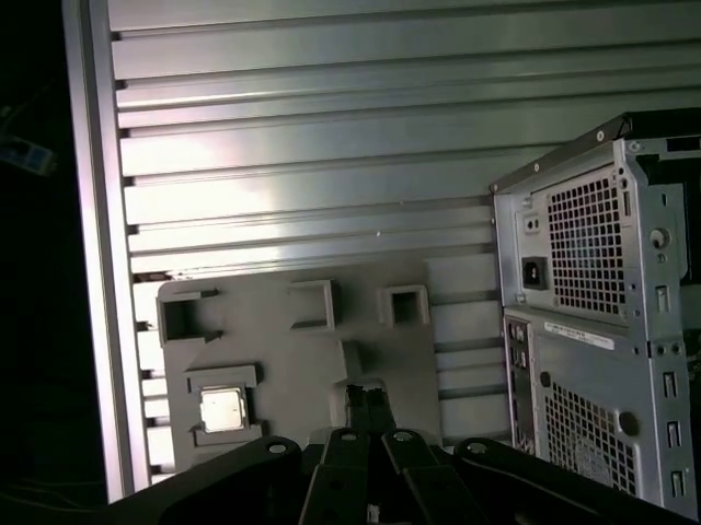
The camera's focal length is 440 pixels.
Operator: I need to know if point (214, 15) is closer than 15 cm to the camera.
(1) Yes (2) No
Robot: 2
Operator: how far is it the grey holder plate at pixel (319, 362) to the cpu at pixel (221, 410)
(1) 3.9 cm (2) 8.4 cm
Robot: 2
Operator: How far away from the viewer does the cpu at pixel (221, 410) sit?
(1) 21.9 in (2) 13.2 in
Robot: 2
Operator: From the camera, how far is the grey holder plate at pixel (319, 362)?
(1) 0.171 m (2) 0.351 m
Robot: 2
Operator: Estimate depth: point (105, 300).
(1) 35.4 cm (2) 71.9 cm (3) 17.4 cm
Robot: 1
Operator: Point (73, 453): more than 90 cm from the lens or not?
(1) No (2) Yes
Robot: 2
